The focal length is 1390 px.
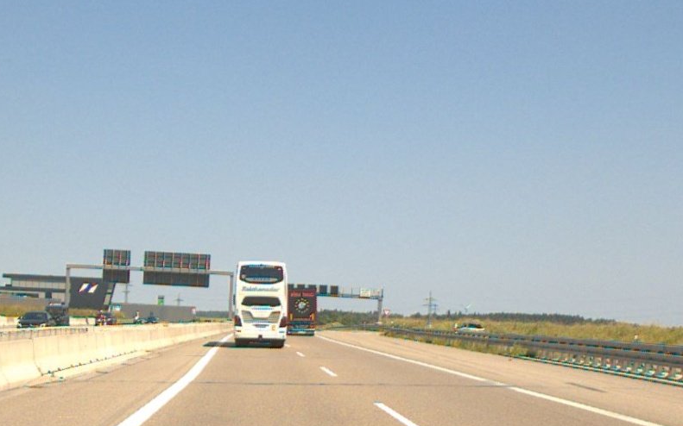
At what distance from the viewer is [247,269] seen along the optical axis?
65886 mm

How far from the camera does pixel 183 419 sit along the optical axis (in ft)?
67.0

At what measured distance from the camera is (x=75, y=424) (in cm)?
1897

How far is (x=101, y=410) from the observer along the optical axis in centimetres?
2207

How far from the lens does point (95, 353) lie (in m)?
39.7

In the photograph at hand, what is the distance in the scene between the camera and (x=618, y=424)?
20.7 m

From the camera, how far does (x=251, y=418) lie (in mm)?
20671

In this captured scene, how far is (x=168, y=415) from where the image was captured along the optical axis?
21.1 metres
